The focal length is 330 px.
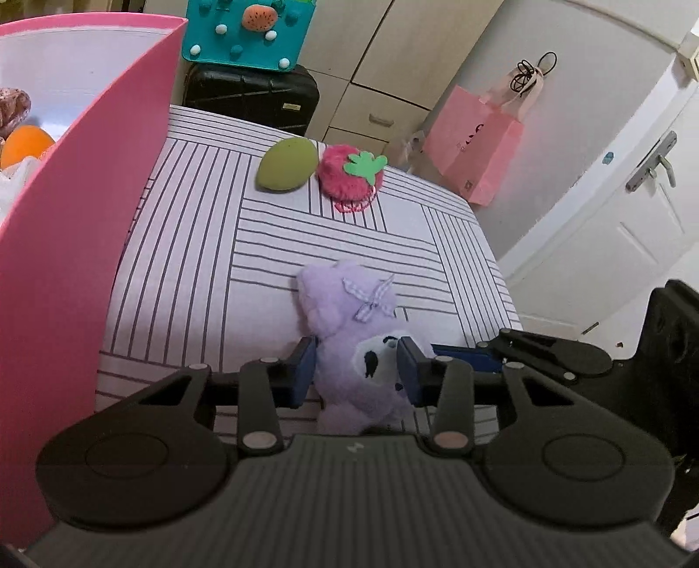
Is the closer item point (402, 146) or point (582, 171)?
point (582, 171)

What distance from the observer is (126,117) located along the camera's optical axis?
0.112 m

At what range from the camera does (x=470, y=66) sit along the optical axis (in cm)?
91.5

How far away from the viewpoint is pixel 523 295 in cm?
93.3

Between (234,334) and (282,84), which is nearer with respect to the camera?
(234,334)

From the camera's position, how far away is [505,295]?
30.6 cm

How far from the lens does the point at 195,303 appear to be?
16.4 centimetres

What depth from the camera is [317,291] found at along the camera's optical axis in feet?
0.581

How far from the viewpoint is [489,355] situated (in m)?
0.179

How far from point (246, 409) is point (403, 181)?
12.62 inches

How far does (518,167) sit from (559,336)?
0.934m

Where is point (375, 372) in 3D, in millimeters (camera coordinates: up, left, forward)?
(-48, -11, 148)

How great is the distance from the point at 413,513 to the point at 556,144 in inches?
32.46

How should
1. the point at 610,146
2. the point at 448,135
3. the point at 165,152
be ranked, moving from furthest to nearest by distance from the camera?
the point at 448,135 > the point at 610,146 > the point at 165,152

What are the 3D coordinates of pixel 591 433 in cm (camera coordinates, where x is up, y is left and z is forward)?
(-3.3, -4.8, 4.6)

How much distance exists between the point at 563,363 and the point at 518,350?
3.5cm

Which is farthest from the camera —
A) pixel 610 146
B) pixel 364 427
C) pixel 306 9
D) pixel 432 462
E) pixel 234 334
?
pixel 306 9

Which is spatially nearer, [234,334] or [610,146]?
[234,334]

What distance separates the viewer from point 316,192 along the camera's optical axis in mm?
269

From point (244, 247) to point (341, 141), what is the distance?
1.026 metres

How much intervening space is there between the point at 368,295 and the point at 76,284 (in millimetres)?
143

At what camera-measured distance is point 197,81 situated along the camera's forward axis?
599 millimetres

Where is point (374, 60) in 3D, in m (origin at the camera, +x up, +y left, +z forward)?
(0.659, -0.068, 0.869)
